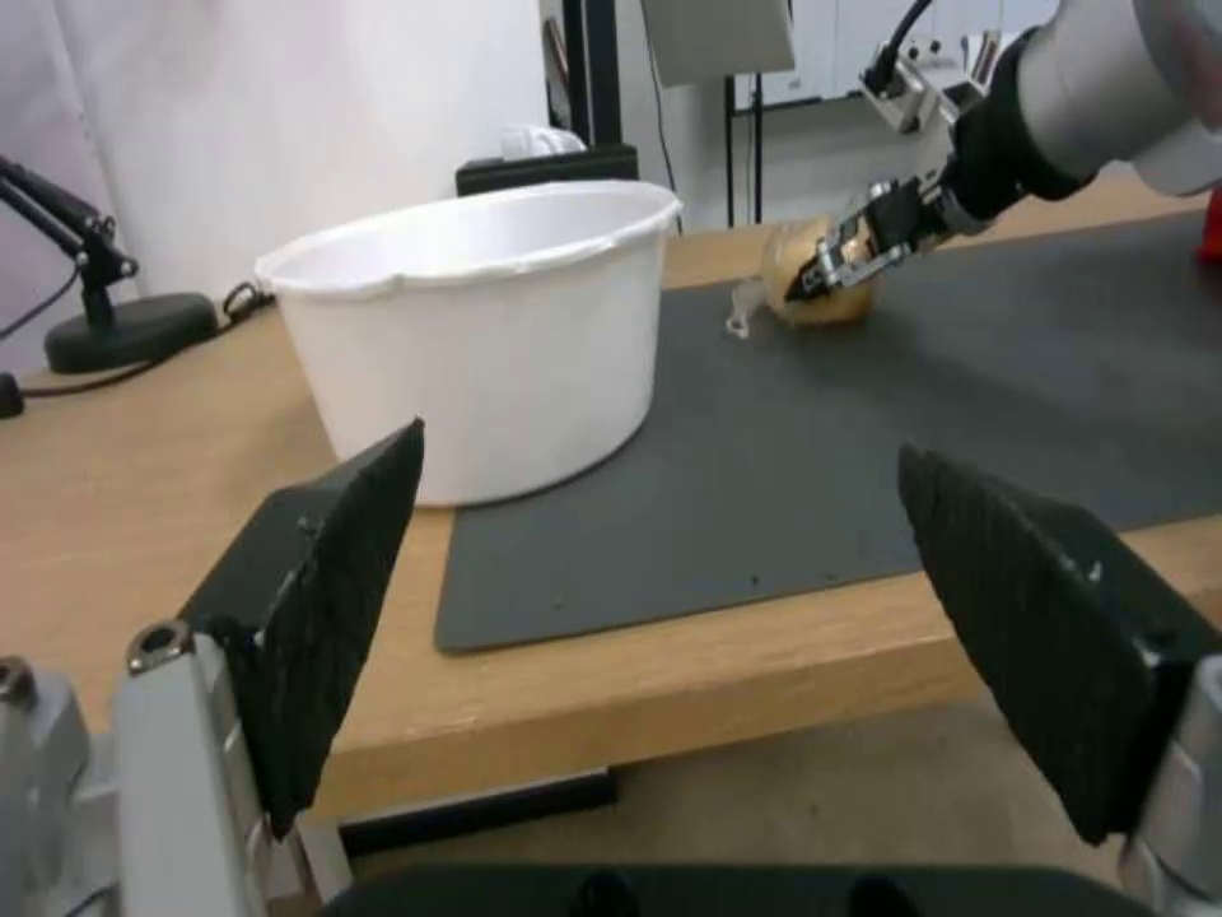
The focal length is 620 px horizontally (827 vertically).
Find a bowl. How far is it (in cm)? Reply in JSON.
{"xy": [476, 330], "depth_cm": 26.3}
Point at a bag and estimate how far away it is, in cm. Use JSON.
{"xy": [788, 270], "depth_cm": 45.9}
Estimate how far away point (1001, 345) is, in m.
0.401
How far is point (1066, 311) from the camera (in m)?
0.441
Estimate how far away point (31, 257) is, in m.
0.731
